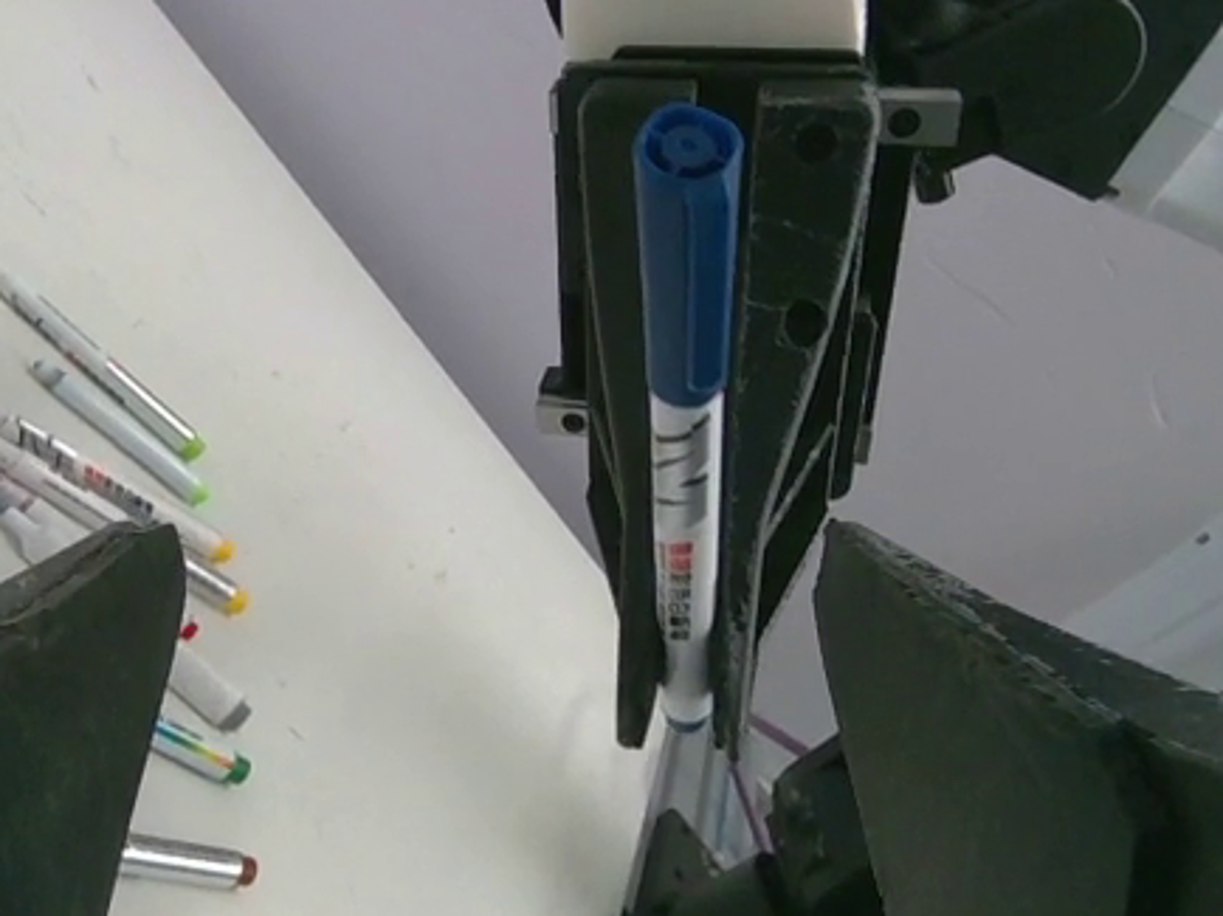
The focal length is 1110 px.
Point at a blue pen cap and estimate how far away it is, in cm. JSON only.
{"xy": [688, 147], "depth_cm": 12.7}
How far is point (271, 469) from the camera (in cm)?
50.5
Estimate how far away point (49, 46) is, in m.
0.592
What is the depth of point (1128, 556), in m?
0.695
